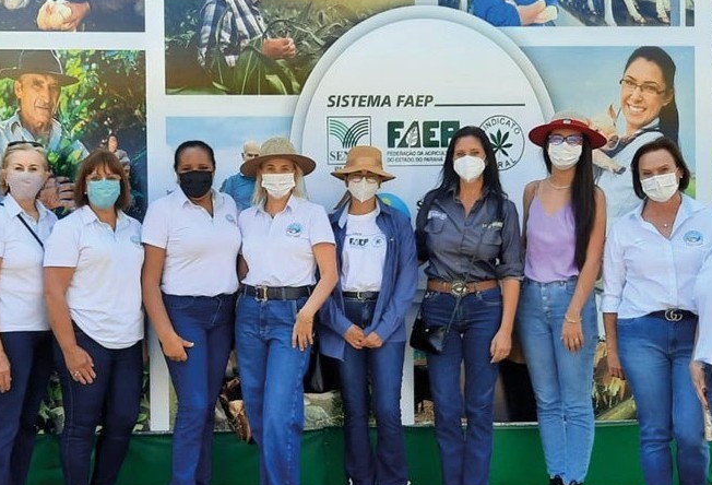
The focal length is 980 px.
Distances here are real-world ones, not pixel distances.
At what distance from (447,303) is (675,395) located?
108 centimetres

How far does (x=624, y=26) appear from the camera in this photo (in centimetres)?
518

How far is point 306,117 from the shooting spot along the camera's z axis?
5043mm

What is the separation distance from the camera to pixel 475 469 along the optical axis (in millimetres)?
4589

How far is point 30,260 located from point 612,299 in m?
2.53

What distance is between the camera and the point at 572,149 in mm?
4538

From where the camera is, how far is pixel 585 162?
4586 millimetres

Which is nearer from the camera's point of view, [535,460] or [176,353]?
[176,353]

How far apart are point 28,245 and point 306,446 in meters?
1.77

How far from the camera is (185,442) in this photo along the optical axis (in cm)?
441

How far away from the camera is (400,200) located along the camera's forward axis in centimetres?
509

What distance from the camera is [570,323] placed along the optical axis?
450 centimetres

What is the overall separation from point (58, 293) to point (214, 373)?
2.67 ft

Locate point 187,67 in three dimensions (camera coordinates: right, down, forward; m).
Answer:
(-0.86, -0.89, 4.98)

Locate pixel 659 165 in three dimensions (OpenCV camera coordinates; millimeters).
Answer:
(1289, -327, 4187)

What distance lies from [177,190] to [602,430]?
2551 mm

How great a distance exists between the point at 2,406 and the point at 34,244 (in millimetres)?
714

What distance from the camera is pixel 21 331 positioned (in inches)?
164

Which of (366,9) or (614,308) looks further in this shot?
(366,9)

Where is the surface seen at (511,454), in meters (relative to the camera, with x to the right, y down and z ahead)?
(0.82, 1.12, 5.13)
